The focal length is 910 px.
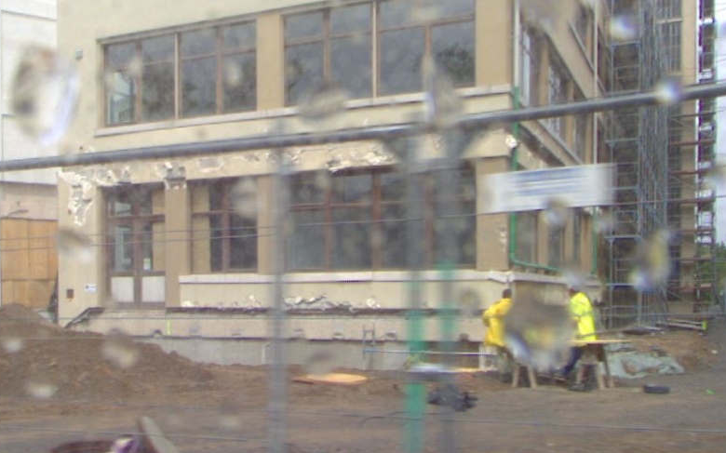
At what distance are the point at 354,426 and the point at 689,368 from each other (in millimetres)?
11468

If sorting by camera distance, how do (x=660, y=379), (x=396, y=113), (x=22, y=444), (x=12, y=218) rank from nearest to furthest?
1. (x=22, y=444)
2. (x=660, y=379)
3. (x=396, y=113)
4. (x=12, y=218)

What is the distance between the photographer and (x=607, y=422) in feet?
40.6

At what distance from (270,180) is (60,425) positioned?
14.2 m

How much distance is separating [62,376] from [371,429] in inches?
224

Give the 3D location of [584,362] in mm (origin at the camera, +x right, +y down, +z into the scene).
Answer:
(3641, 2229, 16130)

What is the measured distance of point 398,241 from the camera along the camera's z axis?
3559 centimetres

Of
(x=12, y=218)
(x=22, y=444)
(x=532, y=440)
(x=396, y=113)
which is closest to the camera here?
(x=22, y=444)

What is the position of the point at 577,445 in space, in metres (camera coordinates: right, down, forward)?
(2.21, 2.22, 9.94)

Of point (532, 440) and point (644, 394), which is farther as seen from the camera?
point (644, 394)

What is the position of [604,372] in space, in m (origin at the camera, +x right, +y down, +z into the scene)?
(3.96, 2.38, 16.06)

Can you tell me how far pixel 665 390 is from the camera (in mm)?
15442

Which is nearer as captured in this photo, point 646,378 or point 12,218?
point 646,378

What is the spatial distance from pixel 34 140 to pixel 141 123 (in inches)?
546

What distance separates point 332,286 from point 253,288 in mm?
2271

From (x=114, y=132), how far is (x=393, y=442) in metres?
18.6

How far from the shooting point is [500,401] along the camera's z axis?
47.5 feet

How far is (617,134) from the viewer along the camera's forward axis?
4998 cm

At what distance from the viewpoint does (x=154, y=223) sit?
103 ft

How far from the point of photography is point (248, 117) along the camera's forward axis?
81.6ft

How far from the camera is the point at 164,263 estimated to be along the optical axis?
2596 centimetres

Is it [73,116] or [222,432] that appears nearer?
[222,432]

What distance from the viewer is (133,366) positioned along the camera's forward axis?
17.0m
